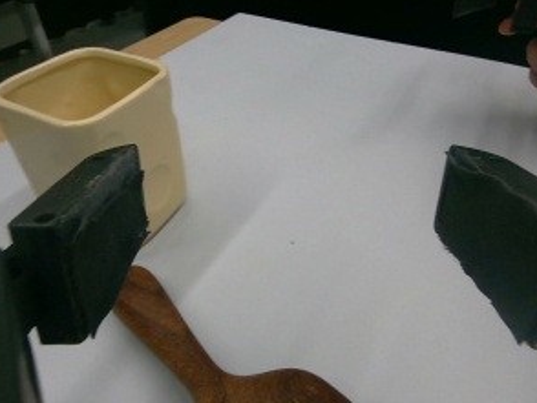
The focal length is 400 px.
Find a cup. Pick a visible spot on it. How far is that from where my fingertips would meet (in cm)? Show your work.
Where the fingertips would meet: pixel (282, 167), depth: about 10.8 cm
Cup: pixel (86, 104), depth: about 28.0 cm
Forward = object depth - fingertip depth = 28.0 - 10.8 = 17.2 cm
Right of the fingertips: about -13.1 cm
Down from the fingertips: about -5.2 cm
Straight-line distance = sqrt(forward^2 + right^2 + down^2) = sqrt(17.2^2 + (-13.1)^2 + (-5.2)^2) = 22.2 cm
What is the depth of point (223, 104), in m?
0.429
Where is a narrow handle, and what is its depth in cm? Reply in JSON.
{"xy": [145, 309], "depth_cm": 21.8}
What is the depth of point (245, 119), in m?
0.407
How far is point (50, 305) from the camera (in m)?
0.073
